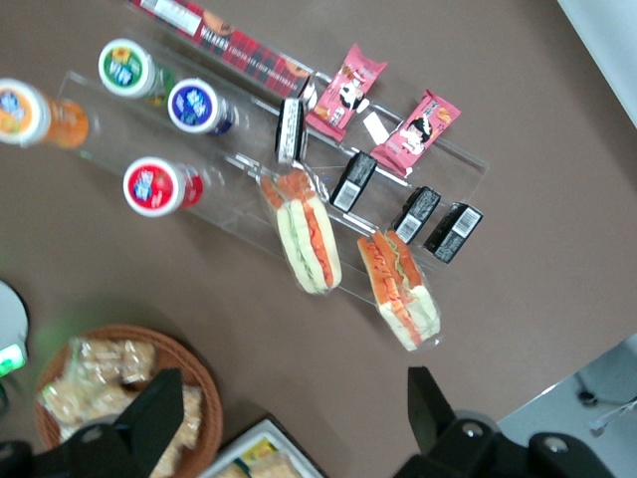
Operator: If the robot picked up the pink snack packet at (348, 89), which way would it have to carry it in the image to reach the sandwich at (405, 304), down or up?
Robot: Down.
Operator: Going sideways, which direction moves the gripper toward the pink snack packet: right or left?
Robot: Right.
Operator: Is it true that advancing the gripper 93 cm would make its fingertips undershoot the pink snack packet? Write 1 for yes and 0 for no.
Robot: 0
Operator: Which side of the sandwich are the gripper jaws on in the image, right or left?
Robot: Left.
